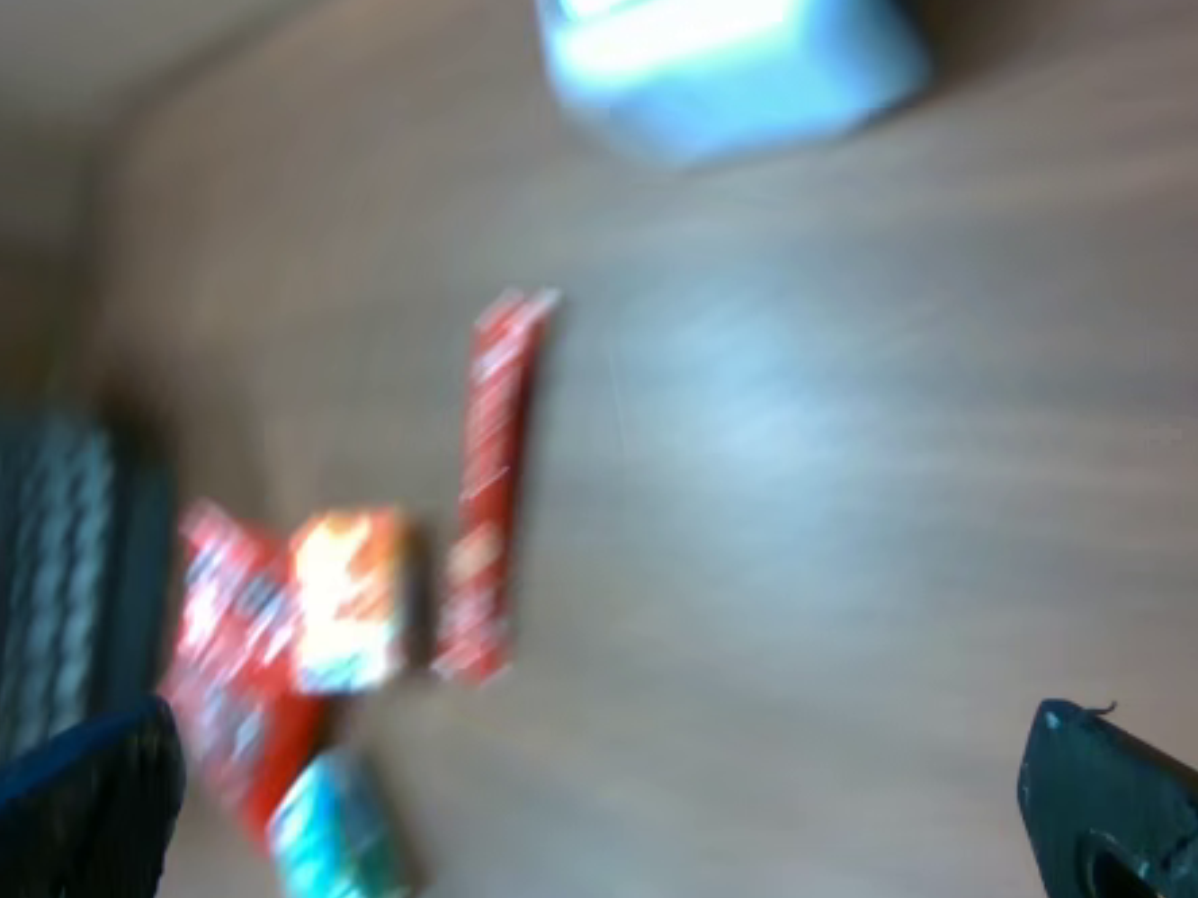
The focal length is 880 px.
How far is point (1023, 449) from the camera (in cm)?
22.7
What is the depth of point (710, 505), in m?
0.30
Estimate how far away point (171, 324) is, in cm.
65.4
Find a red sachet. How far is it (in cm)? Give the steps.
Location: (516, 316)
Edges: (464, 681), (518, 294)
Size in pixels = √((518 − 464)² + (681 − 294)²) = 391 px
True size ≈ 16.8 cm
Depth = focal length × true size / size in pixels = 880 × 16.8 / 391 = 37.8 cm
